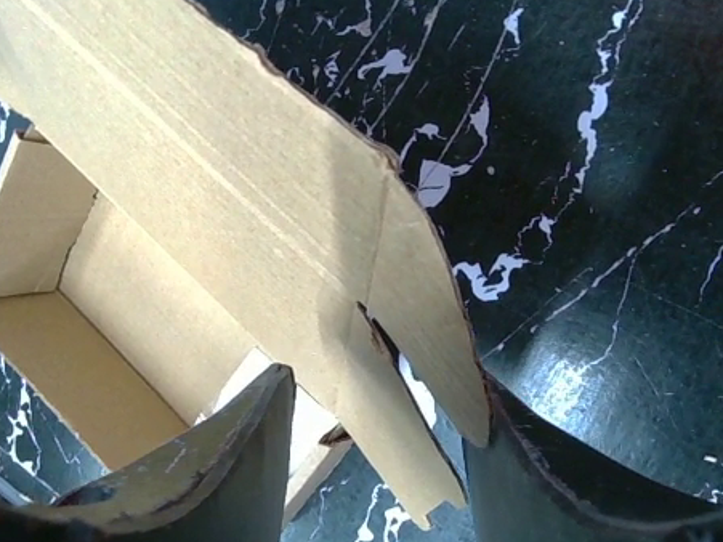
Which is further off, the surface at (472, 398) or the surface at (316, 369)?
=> The surface at (316, 369), it's more distant.
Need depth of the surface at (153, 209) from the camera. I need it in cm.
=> It's 20.3 centimeters away.
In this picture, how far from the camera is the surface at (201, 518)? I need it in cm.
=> The surface at (201, 518) sits about 7.0 centimeters away.
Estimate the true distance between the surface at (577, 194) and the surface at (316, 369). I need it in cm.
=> It comes to 11.1 centimeters.
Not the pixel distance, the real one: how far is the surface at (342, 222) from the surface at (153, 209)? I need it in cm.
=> Around 11.2 centimeters.
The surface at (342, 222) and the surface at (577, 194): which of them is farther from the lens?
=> Probably the surface at (577, 194).
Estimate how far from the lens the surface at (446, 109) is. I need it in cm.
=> About 23.6 centimeters.
